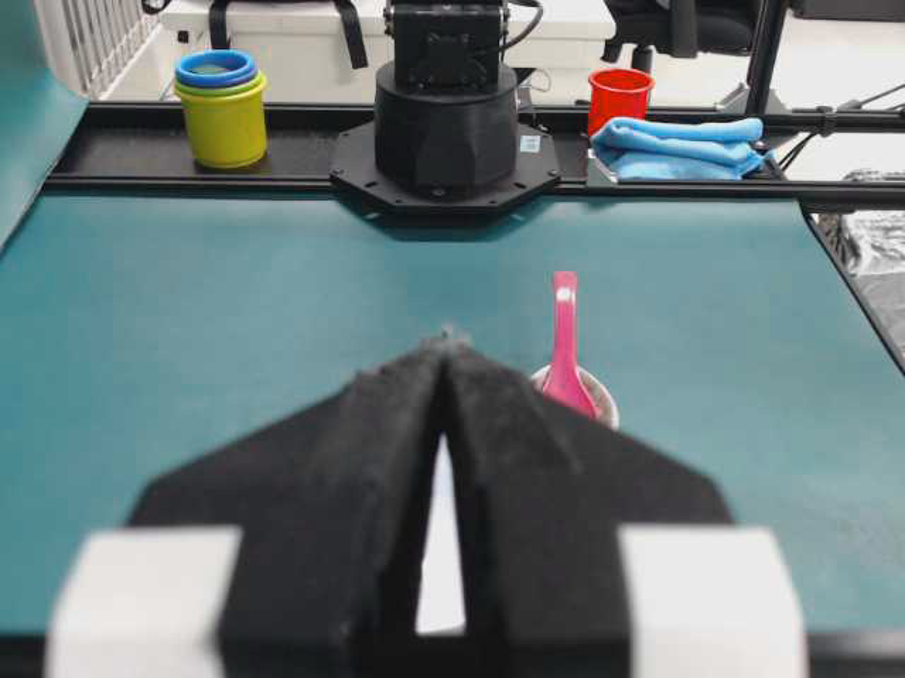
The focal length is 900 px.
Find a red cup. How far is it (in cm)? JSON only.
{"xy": [618, 96], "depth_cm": 87.8}
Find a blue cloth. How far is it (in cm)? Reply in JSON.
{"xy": [679, 146], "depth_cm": 84.3}
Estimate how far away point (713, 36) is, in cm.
197.0
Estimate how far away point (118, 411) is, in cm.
56.3
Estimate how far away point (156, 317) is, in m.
0.645
